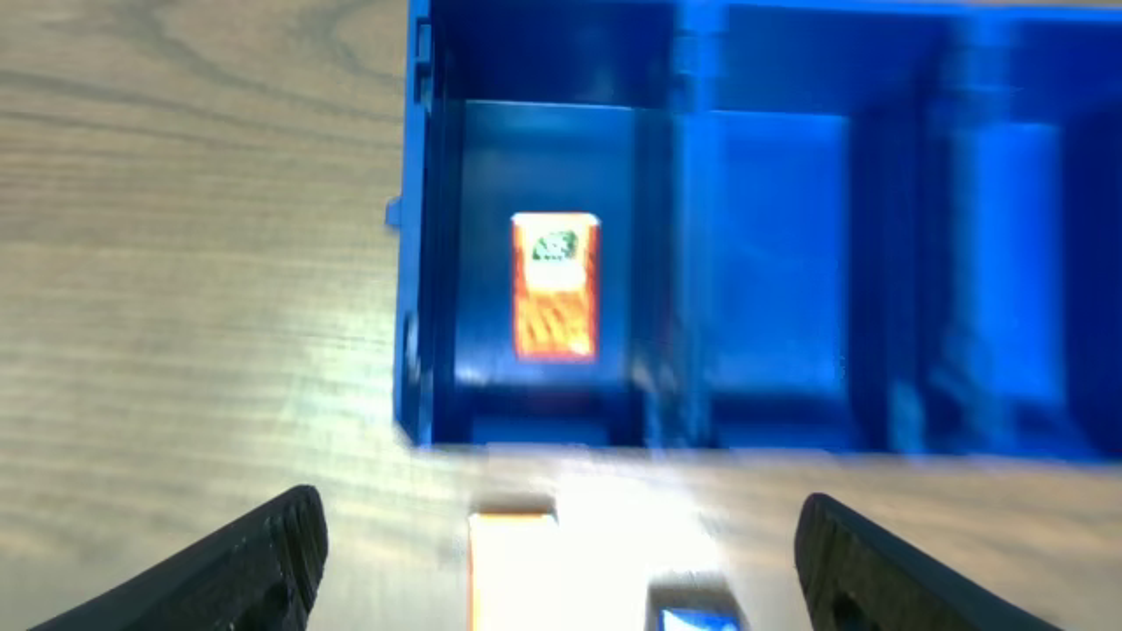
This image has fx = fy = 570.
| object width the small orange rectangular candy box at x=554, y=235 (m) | 0.033 |
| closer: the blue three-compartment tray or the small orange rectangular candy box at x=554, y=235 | small orange rectangular candy box |
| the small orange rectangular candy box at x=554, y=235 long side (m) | 0.060 |
